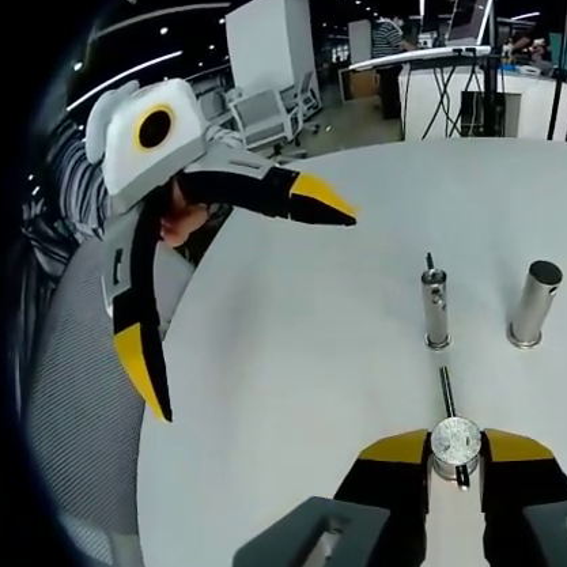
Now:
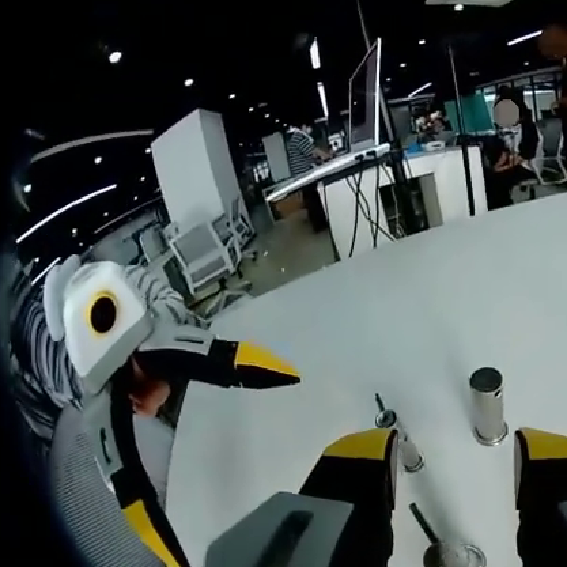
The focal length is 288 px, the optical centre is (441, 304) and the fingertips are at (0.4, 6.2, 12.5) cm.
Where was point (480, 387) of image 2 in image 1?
[539, 277]
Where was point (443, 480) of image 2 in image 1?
[463, 367]
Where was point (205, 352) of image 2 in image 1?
[260, 177]
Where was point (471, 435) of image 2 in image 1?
[503, 332]
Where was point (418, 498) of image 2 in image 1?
[445, 364]
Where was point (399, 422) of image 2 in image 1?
[444, 285]
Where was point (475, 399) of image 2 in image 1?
[526, 290]
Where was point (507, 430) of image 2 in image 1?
[539, 341]
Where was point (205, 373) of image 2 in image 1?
[253, 200]
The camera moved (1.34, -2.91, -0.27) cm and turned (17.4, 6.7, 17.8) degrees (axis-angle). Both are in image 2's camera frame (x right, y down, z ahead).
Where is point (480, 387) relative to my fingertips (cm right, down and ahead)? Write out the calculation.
In image 1: (539, 277)
Lens distortion: too large to triangulate
Estimated depth ≈ 16.0 cm
Right of the camera ≈ 2.3 cm
Down from the camera ≈ 4.8 cm
From the fingertips = (right, down, depth) − fingertips = (2.3, 4.8, 16.0) − (0.4, 6.2, 12.5) = (1.9, -1.4, 3.5) cm
Is that point where the fingertips would close? no
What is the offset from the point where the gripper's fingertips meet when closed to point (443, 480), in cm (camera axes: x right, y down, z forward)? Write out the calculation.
In image 1: (463, 367)
Lens distortion: large, but it has little effect on this depth
Corrected for the turn = (463, 367) rotated by (-17.4, -6.7, -17.8) degrees = (465, 460)
Shift in x = 465 − 443 = 22 px
Pixels from centre = 465 − 441 = 24 px
Depth = (focal length × move right − pixels from centre × move ahead) ÷ shift = (288 × 1.34 − 24 × (-0.27)) ÷ 22 = (385.92 − (-6.48)) ÷ 22 = 392.4 ÷ 22 = 17.8 cm
Right of the camera ≈ 0.2 cm
Down from the camera ≈ 12.6 cm
From the fingertips = (right, down, depth) − fingertips = (0.2, 12.6, 17.8) − (0.4, 6.2, 12.5) = (-0.2, 6.4, 5.3) cm
Is that point where the fingertips would close? no
